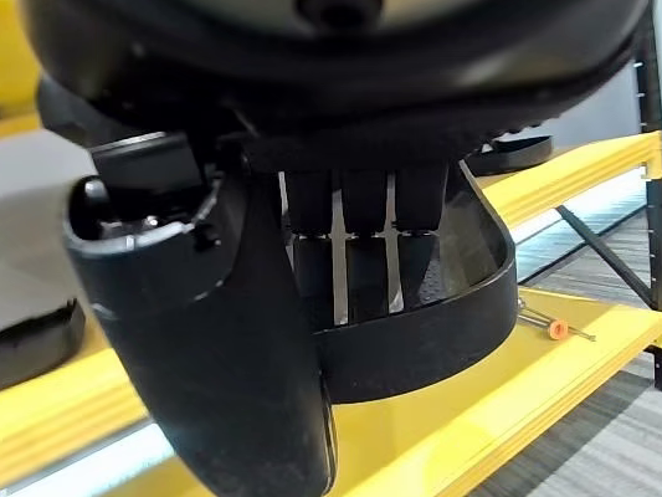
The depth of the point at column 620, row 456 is 29.6 in.
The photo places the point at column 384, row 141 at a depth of 2.6 in.
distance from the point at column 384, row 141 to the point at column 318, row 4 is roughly 1.0 in
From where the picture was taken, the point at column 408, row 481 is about 23.4 in away.
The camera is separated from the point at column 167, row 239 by 2.2 in.
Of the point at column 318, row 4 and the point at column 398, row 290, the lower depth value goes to the point at column 318, row 4.
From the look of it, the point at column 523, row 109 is 2.4 in from the camera.
